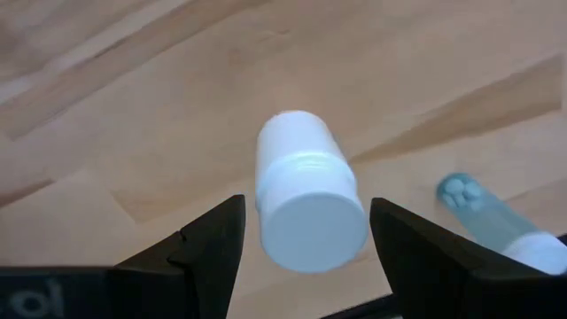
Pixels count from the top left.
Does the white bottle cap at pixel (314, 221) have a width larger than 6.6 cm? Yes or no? No
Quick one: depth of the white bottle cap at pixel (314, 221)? The white bottle cap at pixel (314, 221) sits about 10 cm away.
